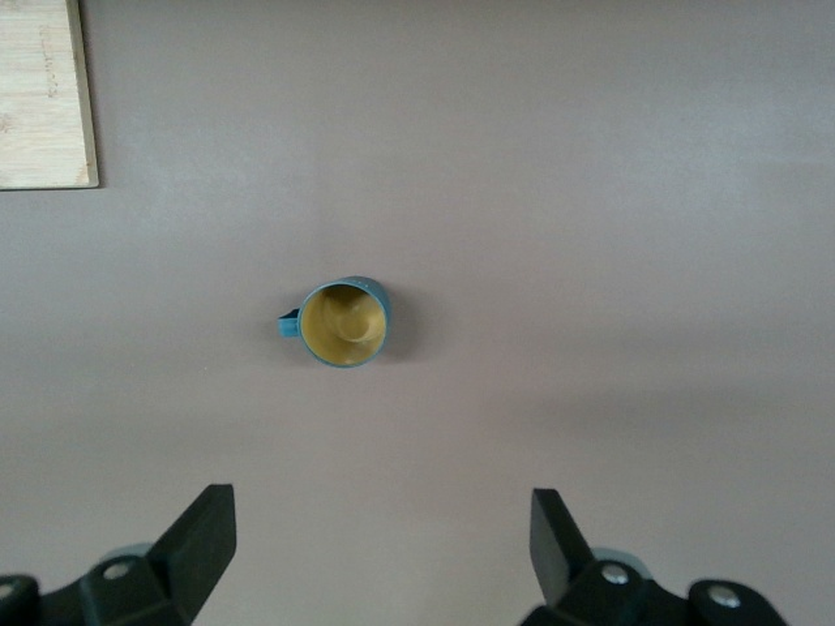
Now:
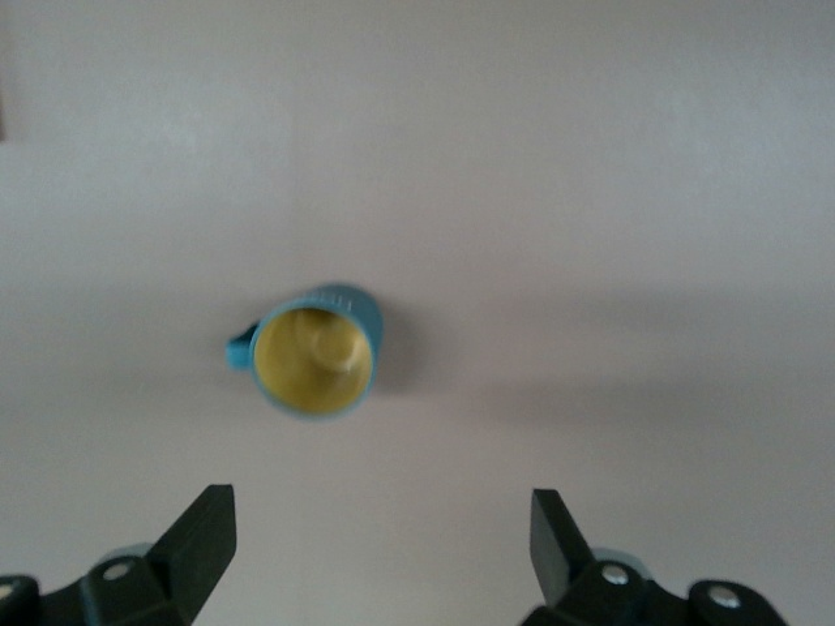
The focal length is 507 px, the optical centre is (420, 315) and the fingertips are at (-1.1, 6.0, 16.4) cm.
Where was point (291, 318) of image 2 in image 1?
[321, 302]
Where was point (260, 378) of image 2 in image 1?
[304, 340]
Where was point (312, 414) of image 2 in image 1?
[340, 366]
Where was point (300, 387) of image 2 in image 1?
[331, 349]
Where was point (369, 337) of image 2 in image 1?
[382, 304]
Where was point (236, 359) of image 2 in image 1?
[287, 326]
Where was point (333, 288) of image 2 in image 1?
[353, 278]
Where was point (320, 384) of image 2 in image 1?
[345, 348]
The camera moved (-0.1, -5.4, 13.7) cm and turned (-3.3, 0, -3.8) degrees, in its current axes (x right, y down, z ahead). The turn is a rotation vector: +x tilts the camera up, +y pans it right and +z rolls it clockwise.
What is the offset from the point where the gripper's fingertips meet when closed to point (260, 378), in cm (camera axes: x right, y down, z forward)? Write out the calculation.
In image 1: (304, 340)
Lens distortion: small
With the camera's turn undone = (304, 340) rotated by (3.3, 0, 3.8) degrees = (304, 303)
Disparity in y = 303 - 378 = -75 px
Pixels from centre = 303 - 315 = -12 px
Depth = (focal length * move down - pixels from centre * move ahead) / disparity = (507 * (-5.4) - (-12) * 13.7) / (-75) = (-2737.8 - (-164.4)) / (-75) = -2573.4 / (-75) = 34.3 cm
Right of the camera = (x - centre x) * depth / focal length = (260 - 420) * 34.3 / 507 = -10.8 cm
Down from the camera = (y - centre y) * depth / focal length = (378 - 315) * 34.3 / 507 = 4.3 cm
Offset = (right, down, depth) - fingertips = (-10.8, 4.3, 34.3) - (-1.1, 6.0, 16.4) = (-9.7, -1.7, 17.9) cm
If I closed now, would that point be between the fingertips? no
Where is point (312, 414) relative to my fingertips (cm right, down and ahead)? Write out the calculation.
In image 1: (340, 366)
Lens distortion: small
With the camera's turn undone = (340, 366) rotated by (3.3, 0, 3.8) degrees = (338, 331)
Disparity in y = 331 - 414 = -83 px
Pixels from centre = 331 - 315 = 16 px
Depth = (focal length * move down - pixels from centre * move ahead) / disparity = (507 * (-5.4) - 16 * 13.7) / (-83) = (-2737.8 - 219.2) / (-83) = -2957 / (-83) = 35.6 cm
Right of the camera = (x - centre x) * depth / focal length = (312 - 420) * 35.6 / 507 = -7.6 cm
Down from the camera = (y - centre y) * depth / focal length = (414 - 315) * 35.6 / 507 = 7.0 cm
Offset = (right, down, depth) - fingertips = (-7.6, 7.0, 35.6) - (-1.1, 6.0, 16.4) = (-6.5, 1.0, 19.2) cm
If I closed now, would that point be between the fingertips? no
